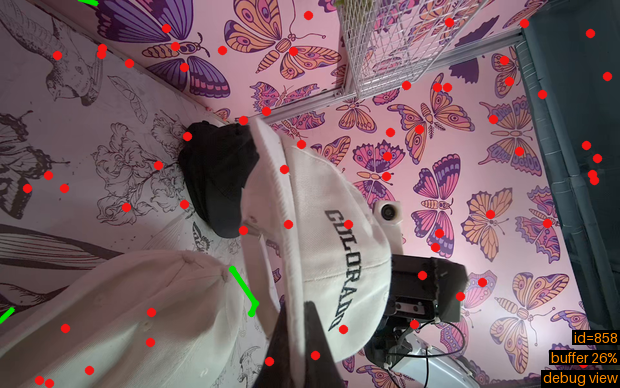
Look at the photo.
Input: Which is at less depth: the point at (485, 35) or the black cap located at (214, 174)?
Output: That would be the black cap located at (214, 174).
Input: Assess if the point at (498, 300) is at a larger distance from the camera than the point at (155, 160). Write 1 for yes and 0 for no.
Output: 1
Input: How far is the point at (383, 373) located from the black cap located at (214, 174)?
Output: Looks like 839 millimeters.
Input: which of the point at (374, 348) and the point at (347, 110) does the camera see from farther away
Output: The point at (347, 110) is more distant.
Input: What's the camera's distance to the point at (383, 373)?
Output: Its depth is about 746 millimeters.
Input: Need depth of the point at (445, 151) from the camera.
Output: 716 millimeters.
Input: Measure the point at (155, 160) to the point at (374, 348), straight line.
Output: I'd say 438 millimeters.
